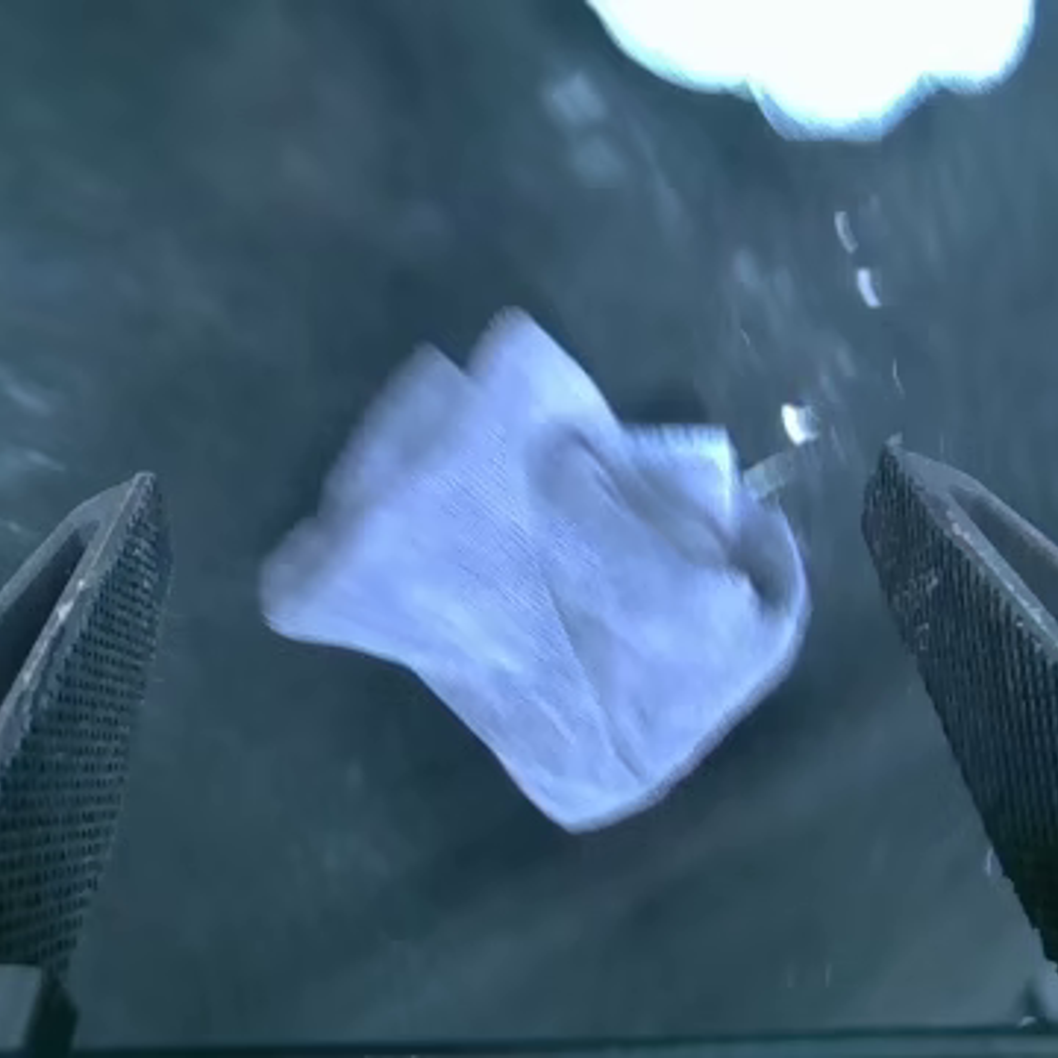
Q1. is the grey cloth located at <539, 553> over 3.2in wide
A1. yes

